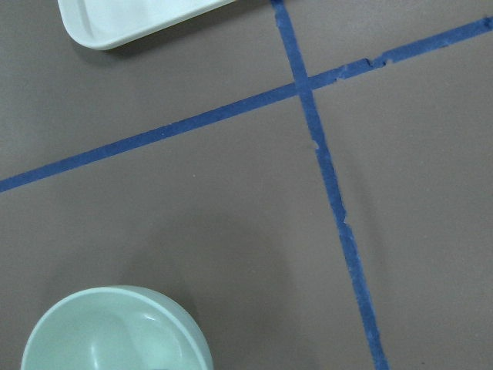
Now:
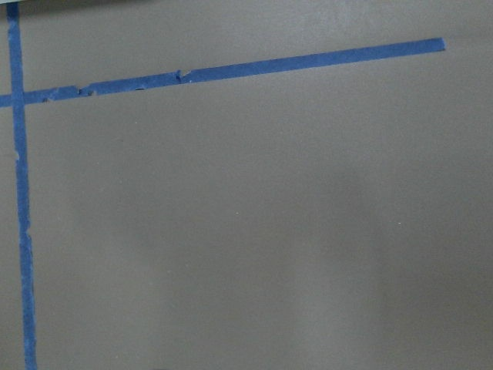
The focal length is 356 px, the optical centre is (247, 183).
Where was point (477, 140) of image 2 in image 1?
out of view
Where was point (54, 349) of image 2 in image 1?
[401, 337]
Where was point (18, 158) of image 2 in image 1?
[317, 147]
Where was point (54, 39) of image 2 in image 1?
[330, 14]
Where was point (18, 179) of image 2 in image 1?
[322, 170]
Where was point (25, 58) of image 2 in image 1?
[301, 41]
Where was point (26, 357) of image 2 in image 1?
[371, 349]
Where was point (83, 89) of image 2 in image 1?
[376, 60]
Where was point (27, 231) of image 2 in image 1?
[345, 221]
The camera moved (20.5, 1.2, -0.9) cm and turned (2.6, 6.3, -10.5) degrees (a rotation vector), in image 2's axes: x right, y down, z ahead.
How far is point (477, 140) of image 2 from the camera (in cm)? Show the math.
Same point in image 1: out of view, so can't triangulate
Estimated depth ≈ 25.3 cm
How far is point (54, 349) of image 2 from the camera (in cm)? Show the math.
Same point in image 1: (401, 337)
Lens distortion: small
With the camera's turn undone = (401, 337) rotated by (-2.6, -6.3, 10.5) degrees = (328, 372)
Shift in x = 328 - 54 = 274 px
Pixels from centre = 328 - 247 = 81 px
Depth = (focal length × move right - pixels from centre × move ahead) / shift = (356 × 20.5 - 81 × (-0.9)) / 274 = (7298 - (-72.9)) / 274 = 7370.9 / 274 = 26.9 cm
